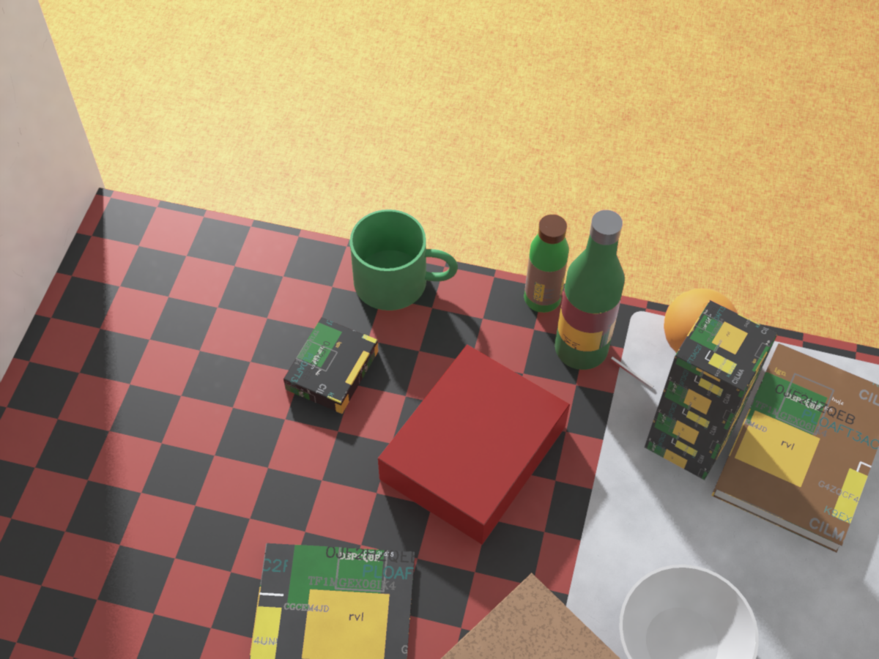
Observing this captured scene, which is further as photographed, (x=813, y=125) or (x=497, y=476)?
(x=813, y=125)

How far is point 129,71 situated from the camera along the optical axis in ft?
8.26

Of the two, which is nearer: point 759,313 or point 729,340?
point 729,340

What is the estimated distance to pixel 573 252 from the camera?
228.2 cm

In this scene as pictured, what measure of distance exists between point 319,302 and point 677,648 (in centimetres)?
54.6

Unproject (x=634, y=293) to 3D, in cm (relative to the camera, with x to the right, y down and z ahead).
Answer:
(35.8, -6.5, 223.3)

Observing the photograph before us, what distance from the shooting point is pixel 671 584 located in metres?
1.20

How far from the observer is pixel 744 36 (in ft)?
8.48

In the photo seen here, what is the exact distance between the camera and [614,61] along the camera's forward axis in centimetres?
254.4

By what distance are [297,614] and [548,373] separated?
0.38 metres

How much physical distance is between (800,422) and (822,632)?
0.22m

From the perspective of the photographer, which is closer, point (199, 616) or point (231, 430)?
point (199, 616)

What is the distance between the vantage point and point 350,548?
48.34 inches

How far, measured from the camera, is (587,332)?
1.29 metres

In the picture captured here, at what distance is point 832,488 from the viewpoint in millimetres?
1257

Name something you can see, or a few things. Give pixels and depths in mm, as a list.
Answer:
- bottle [547,264]: 1312 mm
- box [708,388]: 1147 mm

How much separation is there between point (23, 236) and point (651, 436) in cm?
70.6

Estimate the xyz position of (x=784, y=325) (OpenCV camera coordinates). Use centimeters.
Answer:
(62.3, -0.7, 220.0)
